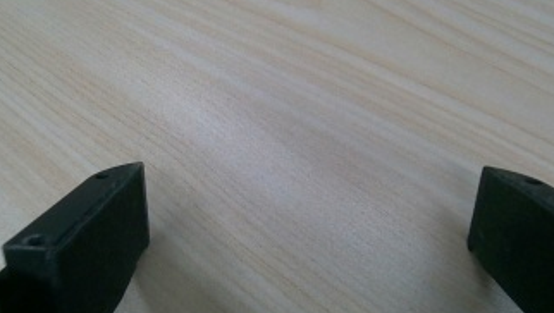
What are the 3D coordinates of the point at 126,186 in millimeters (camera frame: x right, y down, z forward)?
(-30, 6, 75)

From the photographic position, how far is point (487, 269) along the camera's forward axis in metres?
0.088

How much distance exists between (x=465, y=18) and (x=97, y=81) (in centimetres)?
13.7

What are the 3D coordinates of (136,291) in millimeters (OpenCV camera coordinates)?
(-36, 35, 96)

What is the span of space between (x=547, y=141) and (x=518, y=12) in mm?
57

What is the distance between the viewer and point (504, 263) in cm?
7.7

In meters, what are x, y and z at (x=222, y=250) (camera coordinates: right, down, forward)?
(-0.015, 0.025, 0.101)

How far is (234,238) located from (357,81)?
6.7 cm

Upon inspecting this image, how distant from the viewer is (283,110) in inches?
4.79

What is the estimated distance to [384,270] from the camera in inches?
3.91

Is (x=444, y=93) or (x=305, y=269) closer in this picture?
(x=305, y=269)

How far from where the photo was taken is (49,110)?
120mm

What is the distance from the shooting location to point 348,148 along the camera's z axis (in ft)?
0.380

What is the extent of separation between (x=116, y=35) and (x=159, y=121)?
0.043 metres

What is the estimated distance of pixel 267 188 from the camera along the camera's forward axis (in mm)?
109

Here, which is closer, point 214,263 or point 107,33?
point 214,263

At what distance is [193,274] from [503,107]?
4.34 inches

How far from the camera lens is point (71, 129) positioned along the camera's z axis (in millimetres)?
117

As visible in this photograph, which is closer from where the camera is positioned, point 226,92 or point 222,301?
point 222,301

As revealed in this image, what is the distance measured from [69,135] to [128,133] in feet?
0.060

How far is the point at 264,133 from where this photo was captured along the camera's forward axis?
0.386ft
